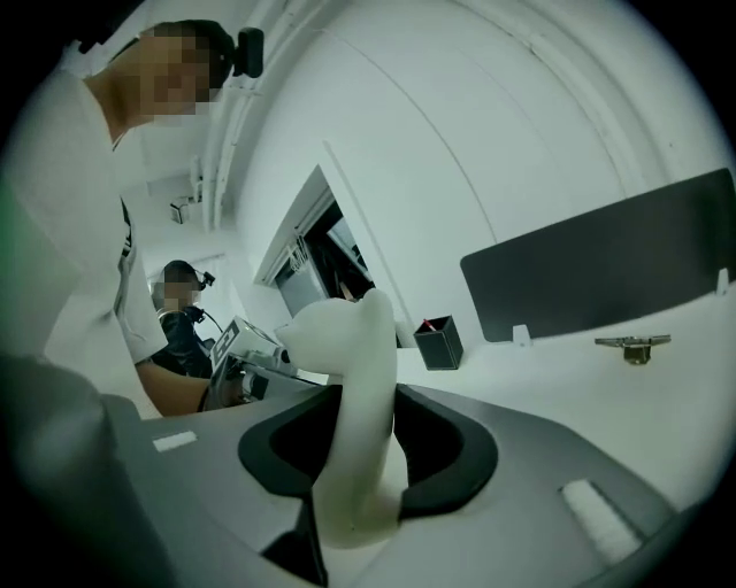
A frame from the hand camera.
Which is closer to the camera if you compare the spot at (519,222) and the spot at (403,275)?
The spot at (519,222).
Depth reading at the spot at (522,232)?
16.8 inches.
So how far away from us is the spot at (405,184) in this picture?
23.7 inches.
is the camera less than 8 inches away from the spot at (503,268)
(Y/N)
N.
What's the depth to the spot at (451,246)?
23.1 inches.
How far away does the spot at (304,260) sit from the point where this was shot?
58.6 inches.
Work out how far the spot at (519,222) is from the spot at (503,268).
11.1 inches.
